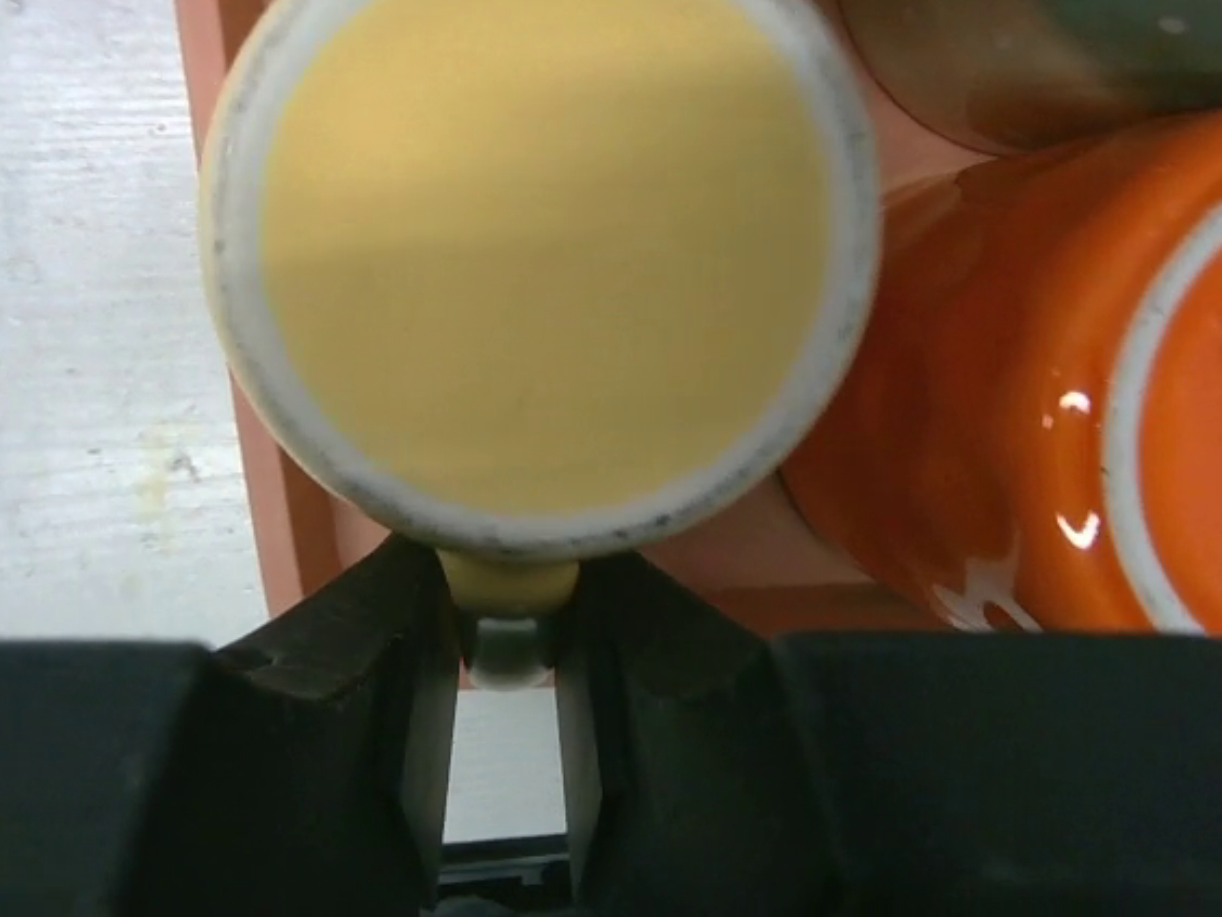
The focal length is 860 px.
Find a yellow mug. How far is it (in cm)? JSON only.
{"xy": [529, 222], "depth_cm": 8.1}
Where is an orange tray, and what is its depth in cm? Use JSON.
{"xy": [237, 7], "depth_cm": 14.9}
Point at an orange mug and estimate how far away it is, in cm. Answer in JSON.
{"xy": [1006, 397], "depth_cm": 9.8}
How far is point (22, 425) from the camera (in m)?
0.190
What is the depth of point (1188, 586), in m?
0.093
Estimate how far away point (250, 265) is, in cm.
8.0
